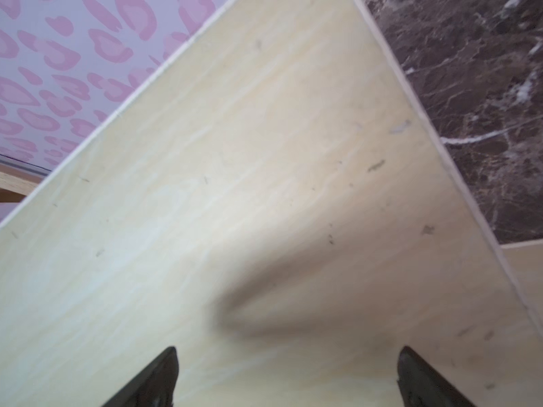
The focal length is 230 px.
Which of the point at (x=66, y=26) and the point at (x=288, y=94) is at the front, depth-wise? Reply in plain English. The point at (x=288, y=94) is closer to the camera.
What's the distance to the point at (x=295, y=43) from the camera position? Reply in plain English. Approximately 84mm.
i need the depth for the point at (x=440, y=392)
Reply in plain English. Around 63mm.
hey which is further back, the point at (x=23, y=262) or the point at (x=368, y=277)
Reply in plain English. The point at (x=23, y=262) lies farther out.
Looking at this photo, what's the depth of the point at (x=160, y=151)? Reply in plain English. Somewhere near 106mm.
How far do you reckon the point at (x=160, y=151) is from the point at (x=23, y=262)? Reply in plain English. Close to 109mm.
